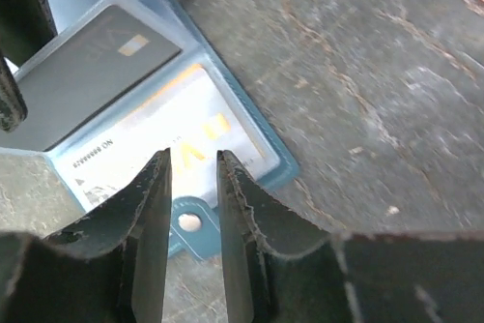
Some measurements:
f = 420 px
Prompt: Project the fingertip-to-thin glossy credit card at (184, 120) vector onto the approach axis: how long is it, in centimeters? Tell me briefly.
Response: I'd say 3.8cm.

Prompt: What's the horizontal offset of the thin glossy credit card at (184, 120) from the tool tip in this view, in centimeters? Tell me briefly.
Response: 0.5cm left.

